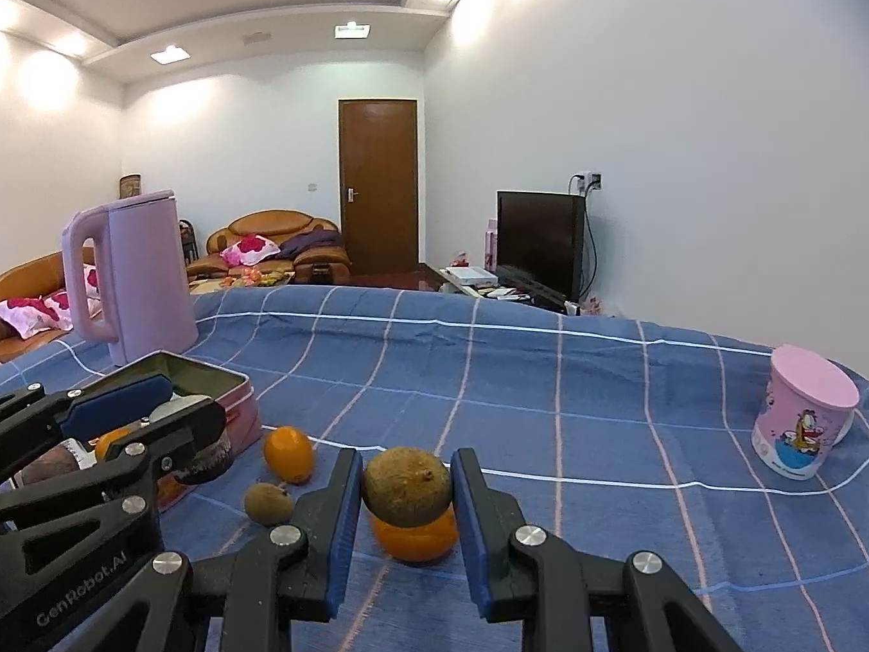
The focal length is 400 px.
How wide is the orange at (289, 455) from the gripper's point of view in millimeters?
39 mm
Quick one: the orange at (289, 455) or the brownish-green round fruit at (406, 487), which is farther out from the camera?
the orange
